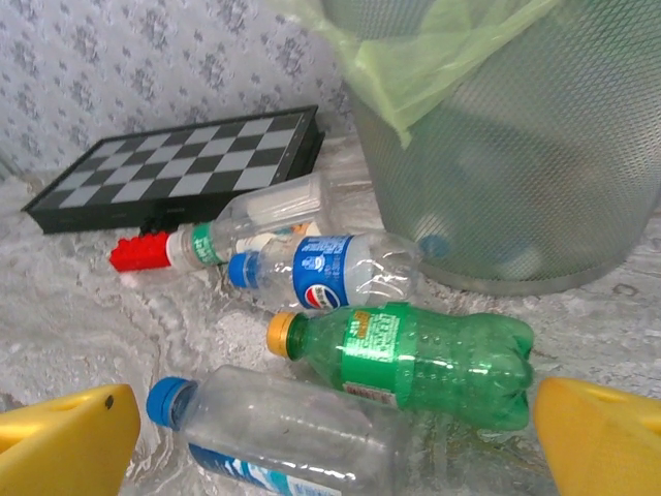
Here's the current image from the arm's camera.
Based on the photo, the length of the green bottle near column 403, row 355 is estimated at 6.2 inches.
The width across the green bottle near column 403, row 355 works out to 2.2 inches.
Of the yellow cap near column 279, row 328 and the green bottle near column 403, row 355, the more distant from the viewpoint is the yellow cap.
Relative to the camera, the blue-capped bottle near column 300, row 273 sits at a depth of 11.5 inches.
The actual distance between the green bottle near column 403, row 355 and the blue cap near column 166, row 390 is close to 5.9 inches.
